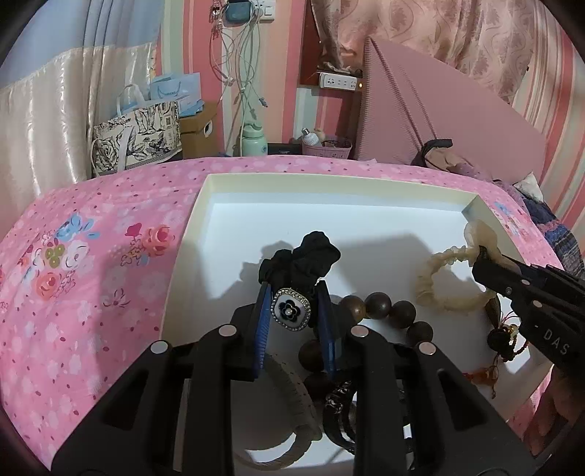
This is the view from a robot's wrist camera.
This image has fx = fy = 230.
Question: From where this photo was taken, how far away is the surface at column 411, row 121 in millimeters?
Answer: ~737 millimetres

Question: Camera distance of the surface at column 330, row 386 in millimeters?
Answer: ~92 millimetres

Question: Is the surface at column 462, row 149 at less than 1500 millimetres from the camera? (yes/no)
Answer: yes

